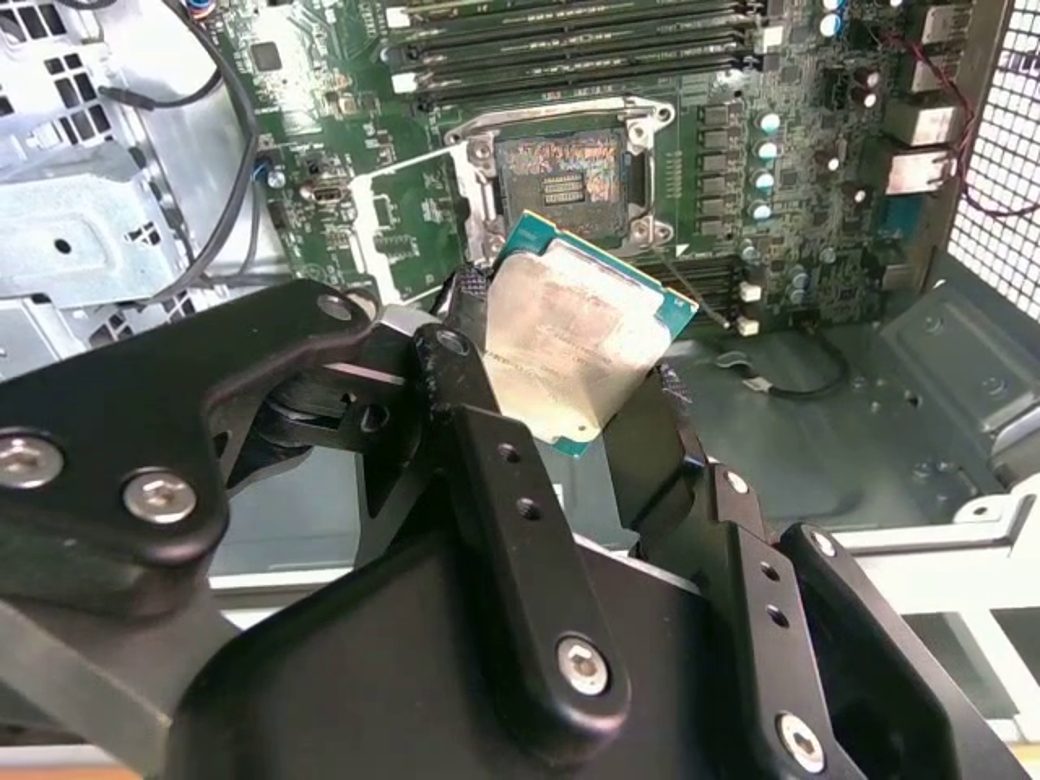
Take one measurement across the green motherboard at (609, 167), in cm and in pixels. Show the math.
Real size ≈ 29.8 cm
Edges: (264, 167), (946, 167)
Apparent size = 946 − 264 = 682 px
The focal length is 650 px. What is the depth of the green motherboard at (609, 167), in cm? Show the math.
Depth = focal length × real size ÷ apparent size = 650 × 29.8 ÷ 682 = 28.4 cm
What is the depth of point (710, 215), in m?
0.305
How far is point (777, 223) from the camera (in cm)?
31.1
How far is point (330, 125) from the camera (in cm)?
29.0
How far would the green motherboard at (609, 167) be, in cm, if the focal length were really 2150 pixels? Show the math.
Depth = focal length × real size ÷ apparent size = 2150 × 29.8 ÷ 682 = 93.9 cm
